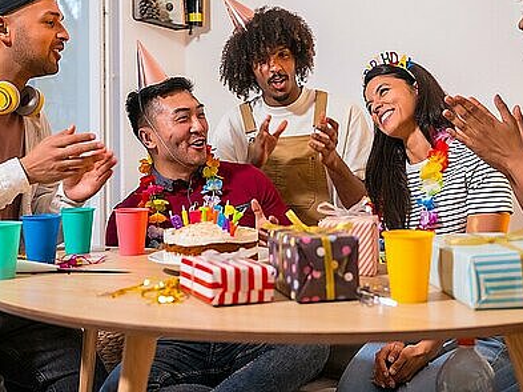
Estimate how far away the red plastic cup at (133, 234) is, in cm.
204.1
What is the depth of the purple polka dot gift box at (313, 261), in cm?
141.5
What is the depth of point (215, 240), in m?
1.85
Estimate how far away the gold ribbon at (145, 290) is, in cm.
151.3
